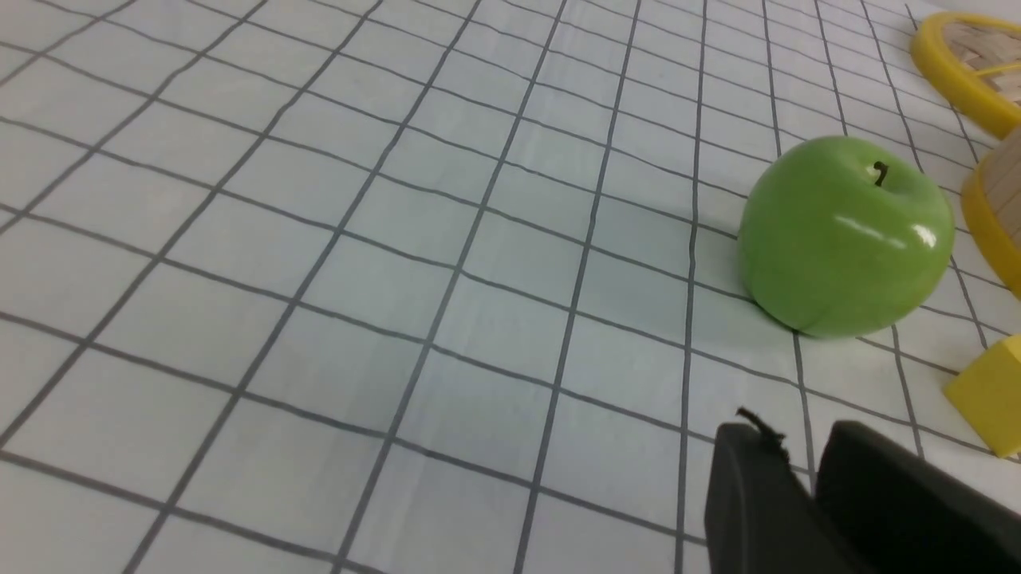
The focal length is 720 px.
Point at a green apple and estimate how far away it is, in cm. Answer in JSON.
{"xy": [845, 237], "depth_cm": 26.1}
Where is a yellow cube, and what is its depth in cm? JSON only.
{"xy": [983, 391], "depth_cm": 28.6}
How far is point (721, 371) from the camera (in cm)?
27.7
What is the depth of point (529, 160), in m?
0.335
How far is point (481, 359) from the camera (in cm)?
25.1
